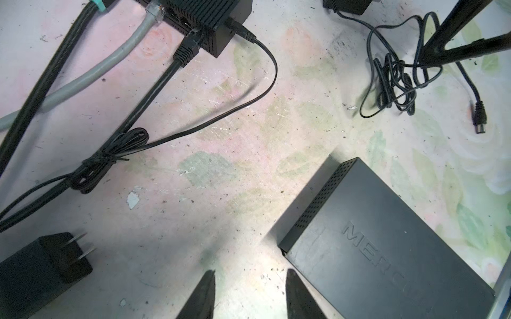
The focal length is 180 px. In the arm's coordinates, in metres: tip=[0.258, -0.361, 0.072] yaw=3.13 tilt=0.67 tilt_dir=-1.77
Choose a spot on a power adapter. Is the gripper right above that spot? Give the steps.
Power adapter: at (46, 267)
Spot straight below the gripper: (236, 250)
Offset right in the image ≈ -0.125 m
Offset up in the image ≈ -0.001 m
Image right, in the arm's axes = (cos(yaw), sin(yaw)) = (cos(3.13), sin(3.13)) = (-1.000, 0.012)
Image up, in the arm's axes = (-sin(yaw), cos(yaw)) = (-0.012, -1.000)
Move = offset right · image right + offset up · image up = -0.125 · (-1.000, 0.012) + (-0.001) · (-0.012, -1.000) = (0.125, -0.001) m
Target = tip + move = (0.258, -0.361) + (0.125, -0.001) = (0.383, -0.362) m
Length of the move = √(0.125² + (-0.001)²) = 0.125 m
Lined up (within 0.02 m)? 0.125 ≥ 0.02, so no
